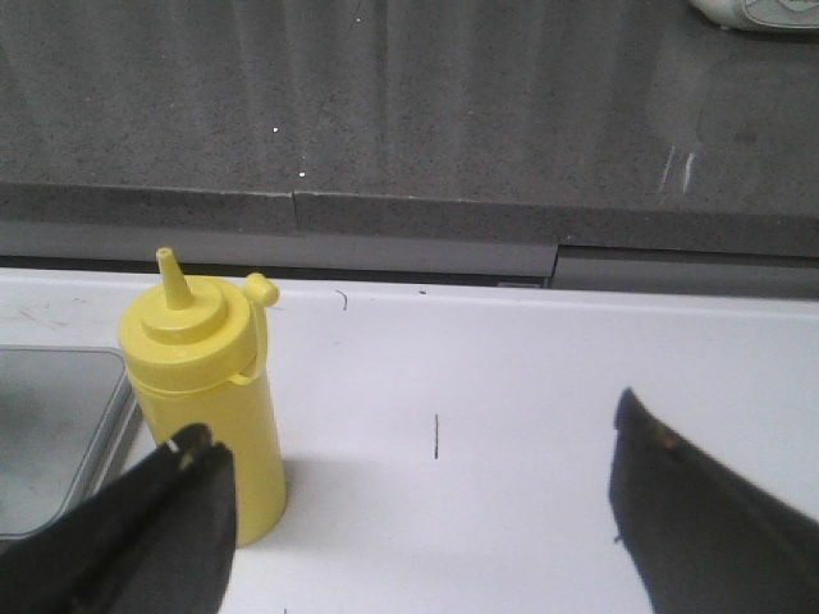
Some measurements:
For alignment with the bottle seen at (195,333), what lateral step should the arm take? (Unit: millimeters) Say it as you would aloud. Left ninety-five millimetres
How far does the arm still need to advance before the fingertips are even with the bottle? (Unit: millimeters) Say it as you would aloud. One hundred fifty-two millimetres
